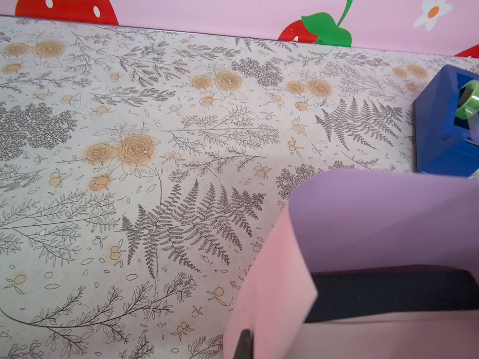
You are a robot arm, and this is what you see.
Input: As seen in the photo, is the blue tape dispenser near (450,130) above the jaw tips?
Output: Yes
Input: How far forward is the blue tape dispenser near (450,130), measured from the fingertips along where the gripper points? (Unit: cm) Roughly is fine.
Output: Roughly 24 centimetres
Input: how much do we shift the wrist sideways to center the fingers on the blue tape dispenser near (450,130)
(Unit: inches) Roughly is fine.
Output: 10 inches to the right
